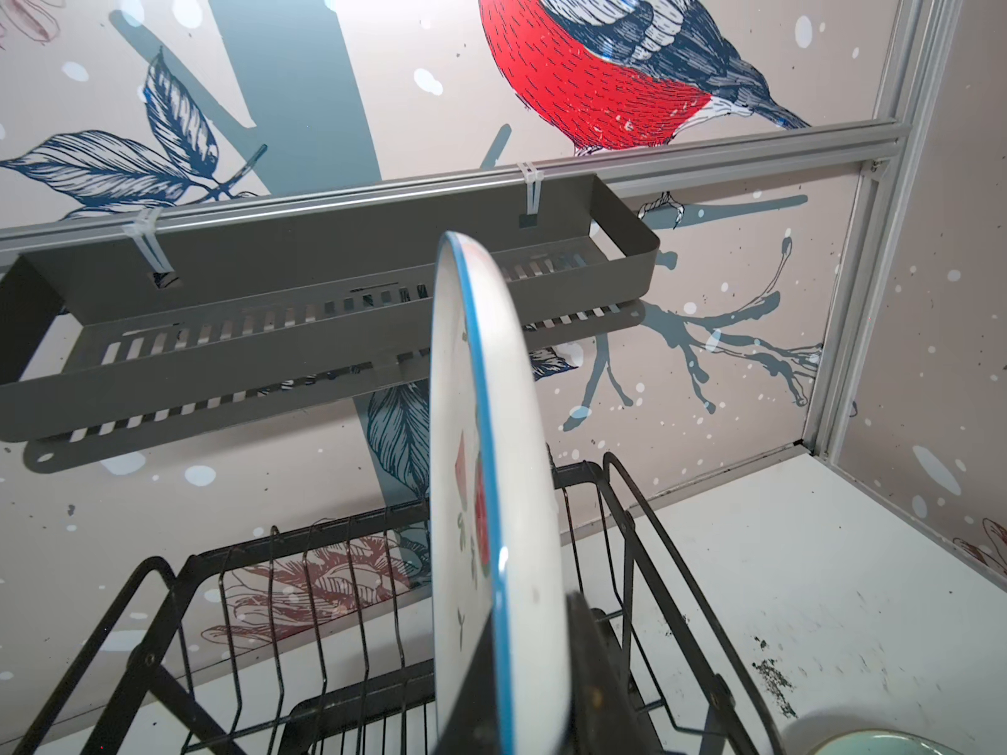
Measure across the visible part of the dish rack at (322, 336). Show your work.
Actual span ~ 13.7 cm
Edge pixels: (270, 213), (318, 403)
Span in pixels = sqrt((318 - 270)**2 + (403 - 213)**2) = 196 px
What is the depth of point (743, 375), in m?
0.610
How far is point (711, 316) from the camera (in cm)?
55.2
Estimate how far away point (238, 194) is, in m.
0.344
